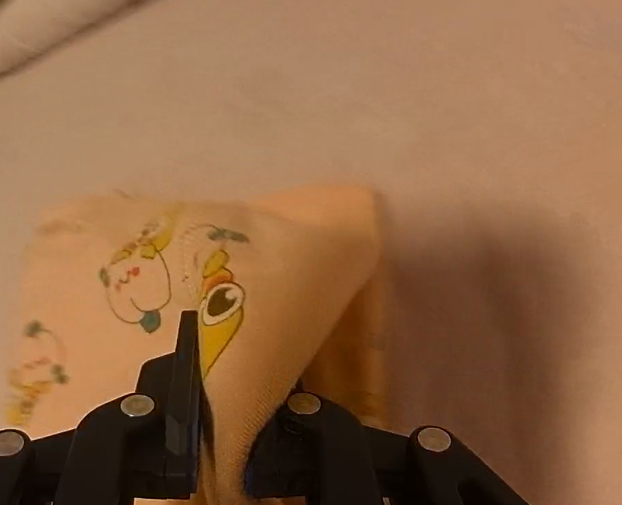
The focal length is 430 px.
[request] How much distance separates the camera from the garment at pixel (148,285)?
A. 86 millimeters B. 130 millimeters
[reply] B.
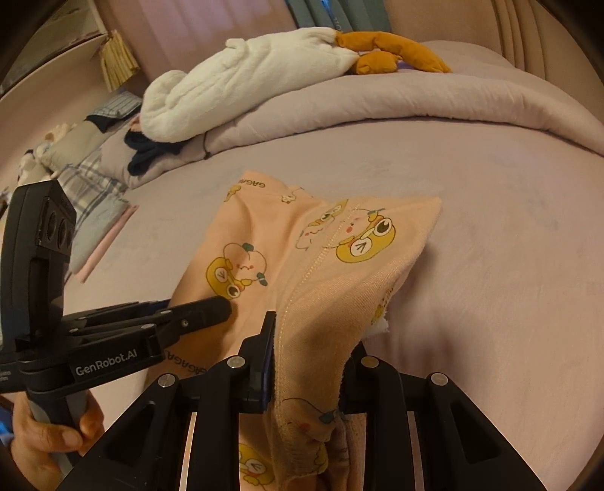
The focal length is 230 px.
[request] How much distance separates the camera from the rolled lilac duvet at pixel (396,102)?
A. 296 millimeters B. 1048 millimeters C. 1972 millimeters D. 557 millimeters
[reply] A.
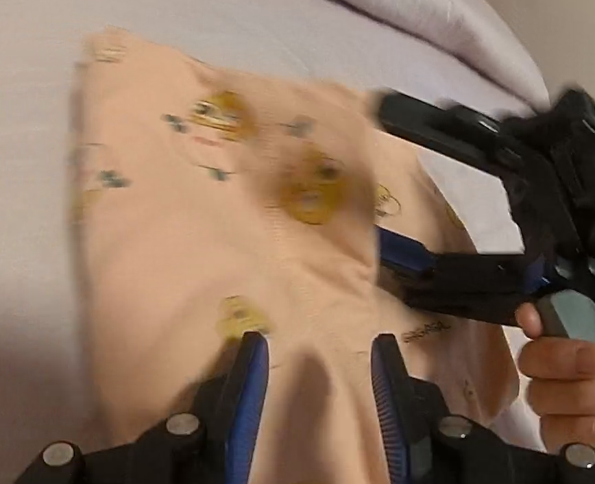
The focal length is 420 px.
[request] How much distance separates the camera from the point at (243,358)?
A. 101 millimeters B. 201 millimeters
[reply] A.
